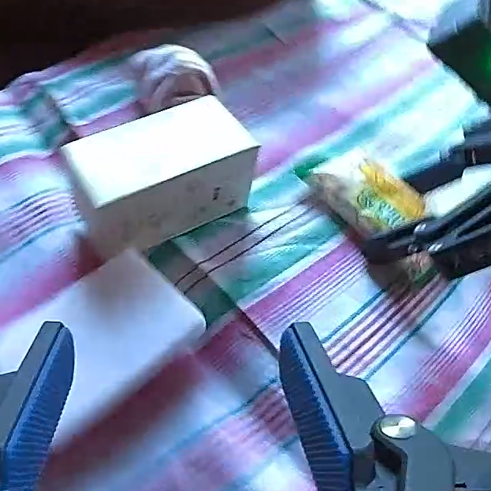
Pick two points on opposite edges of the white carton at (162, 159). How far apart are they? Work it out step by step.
True size: about 6.7 cm
Opposite edges: (147, 116), (187, 230)
Size in pixels = sqrt((187 - 147)^2 + (230 - 116)^2) = 121 px
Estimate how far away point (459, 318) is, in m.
0.237
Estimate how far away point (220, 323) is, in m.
0.243
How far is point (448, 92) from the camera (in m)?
0.366
